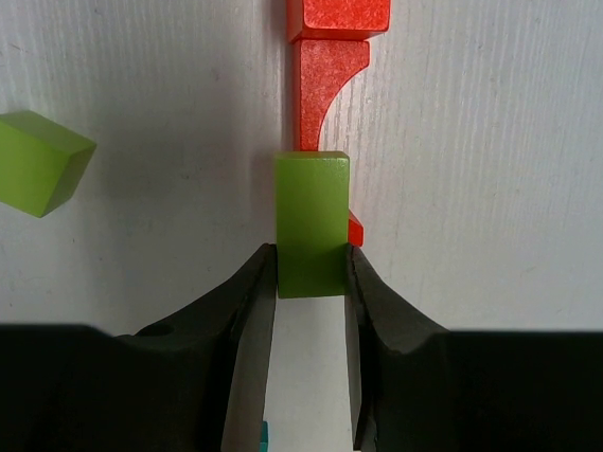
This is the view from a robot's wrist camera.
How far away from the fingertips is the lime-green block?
1.4 cm.
